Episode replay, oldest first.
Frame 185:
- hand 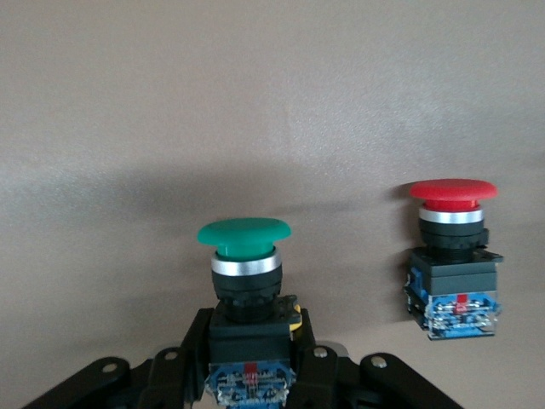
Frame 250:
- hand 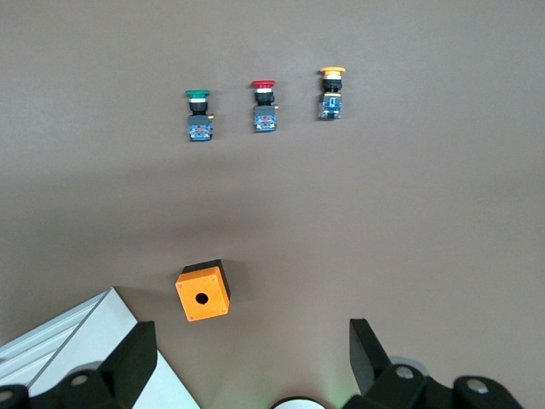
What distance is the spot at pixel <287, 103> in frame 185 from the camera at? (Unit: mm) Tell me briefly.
Close to 174 mm.

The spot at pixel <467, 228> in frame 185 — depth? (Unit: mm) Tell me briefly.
Approximately 154 mm.

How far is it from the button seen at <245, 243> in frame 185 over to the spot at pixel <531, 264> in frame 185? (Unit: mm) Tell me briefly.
Straight line: 168 mm.

